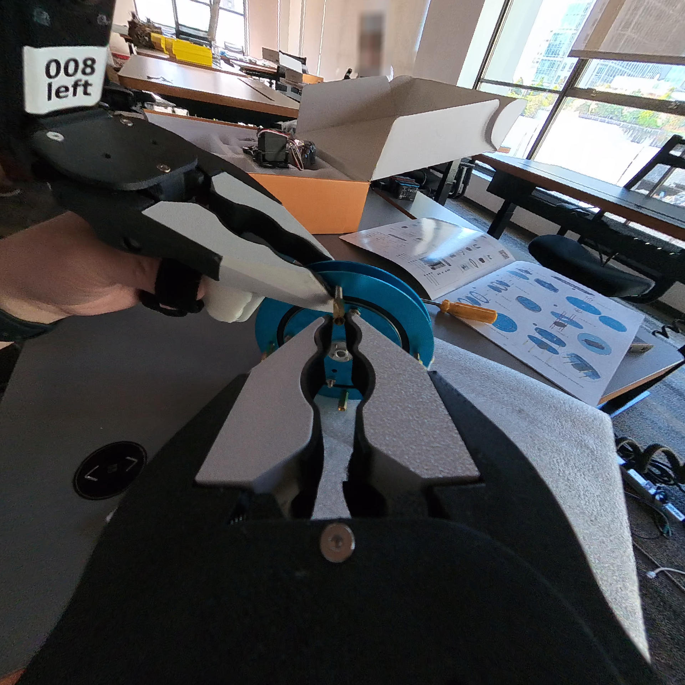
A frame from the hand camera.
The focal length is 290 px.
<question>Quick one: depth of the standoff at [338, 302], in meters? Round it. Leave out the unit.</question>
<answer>0.15</answer>
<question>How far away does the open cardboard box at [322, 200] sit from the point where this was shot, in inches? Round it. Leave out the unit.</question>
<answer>17</answer>
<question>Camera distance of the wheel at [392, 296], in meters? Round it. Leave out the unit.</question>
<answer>0.16</answer>
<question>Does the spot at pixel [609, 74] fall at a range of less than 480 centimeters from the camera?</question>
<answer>yep</answer>
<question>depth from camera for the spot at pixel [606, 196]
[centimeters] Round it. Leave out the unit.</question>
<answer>107</answer>
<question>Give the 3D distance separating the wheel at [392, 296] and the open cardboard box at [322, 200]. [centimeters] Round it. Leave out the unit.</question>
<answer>34</answer>
